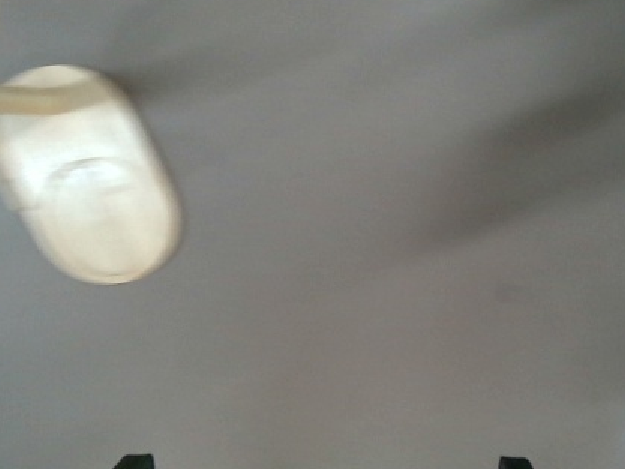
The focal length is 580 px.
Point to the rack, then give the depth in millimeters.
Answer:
(89, 176), 591 millimeters

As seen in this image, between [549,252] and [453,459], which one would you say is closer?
[549,252]

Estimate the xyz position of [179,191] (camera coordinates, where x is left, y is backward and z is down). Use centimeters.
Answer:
(13.4, -60.8, -4.3)

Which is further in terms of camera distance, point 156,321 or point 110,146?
point 156,321

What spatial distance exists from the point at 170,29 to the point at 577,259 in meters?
0.483

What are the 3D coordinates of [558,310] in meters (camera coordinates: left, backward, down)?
(-0.277, -0.628, 0.086)

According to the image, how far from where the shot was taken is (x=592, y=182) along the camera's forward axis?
602mm

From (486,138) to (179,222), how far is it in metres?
0.329

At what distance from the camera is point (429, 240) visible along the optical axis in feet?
2.020

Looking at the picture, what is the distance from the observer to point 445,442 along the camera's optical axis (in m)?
0.660

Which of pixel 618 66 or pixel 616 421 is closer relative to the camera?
pixel 618 66

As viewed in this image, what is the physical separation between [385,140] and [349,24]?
0.380ft

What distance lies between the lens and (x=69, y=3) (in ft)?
1.888

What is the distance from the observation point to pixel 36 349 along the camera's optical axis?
0.641m

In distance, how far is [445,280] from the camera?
0.623m

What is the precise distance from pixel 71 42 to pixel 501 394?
58.2cm

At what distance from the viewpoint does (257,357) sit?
642mm

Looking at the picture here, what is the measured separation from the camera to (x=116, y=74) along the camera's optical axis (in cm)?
58.7
